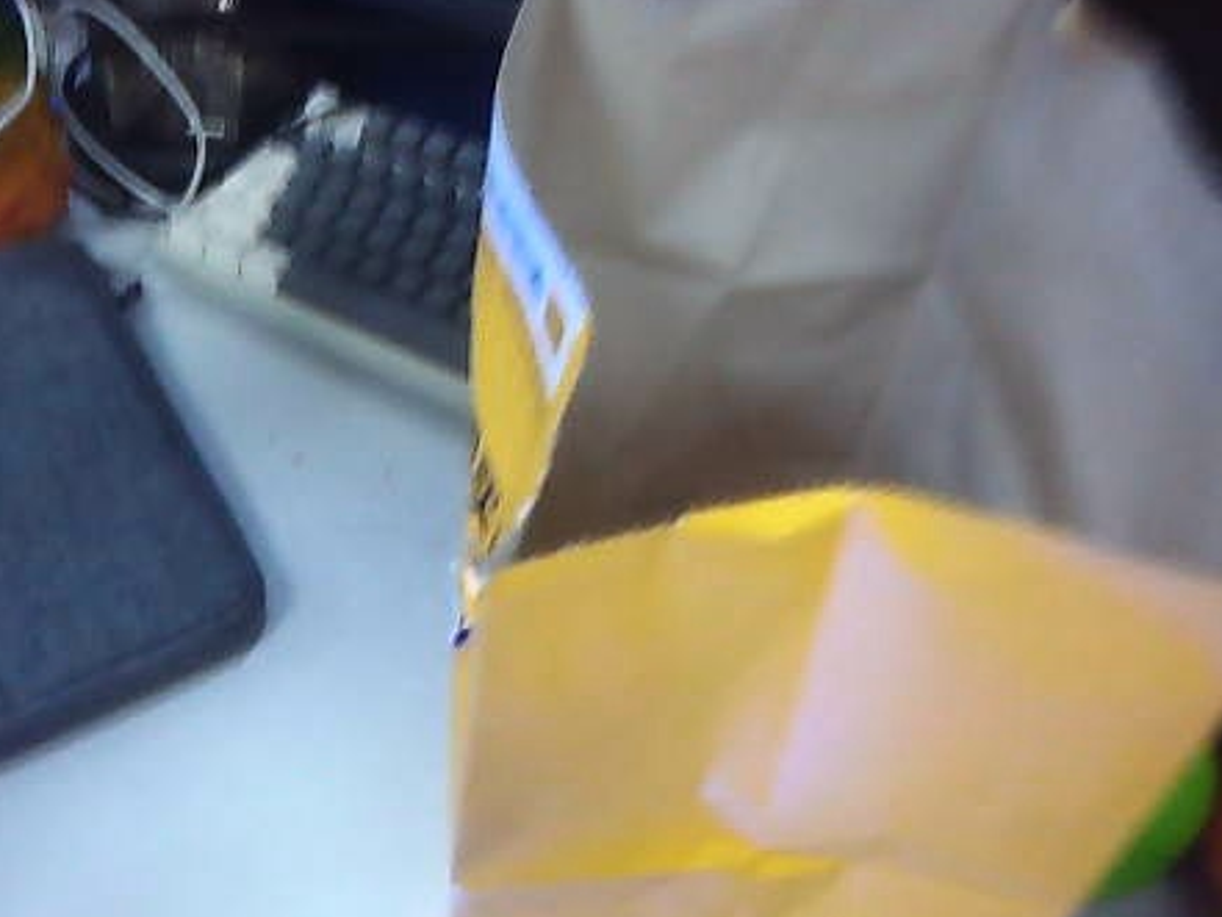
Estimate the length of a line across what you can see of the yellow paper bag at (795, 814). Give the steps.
Real size ≈ 9.2 cm
Edges: (461, 814), (1145, 814)
Size in the image = 1145 − 461 = 684 px
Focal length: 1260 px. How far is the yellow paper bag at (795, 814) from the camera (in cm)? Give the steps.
Distance from the camera = focal length × real size / size in the image = 1260 × 9.2 / 684 = 16.9 cm
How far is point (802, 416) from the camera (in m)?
0.31
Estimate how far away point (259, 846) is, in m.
0.42
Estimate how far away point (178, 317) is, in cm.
62.5
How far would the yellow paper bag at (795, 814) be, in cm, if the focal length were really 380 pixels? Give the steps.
Distance from the camera = focal length × real size / size in the image = 380 × 9.2 / 684 = 5.1 cm
